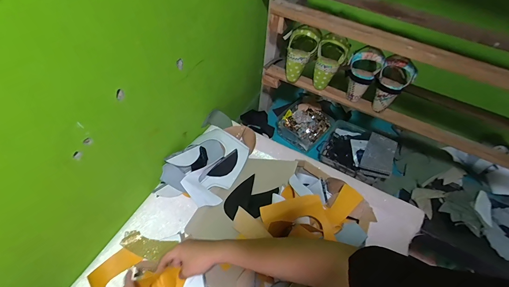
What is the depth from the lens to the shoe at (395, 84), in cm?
69.6
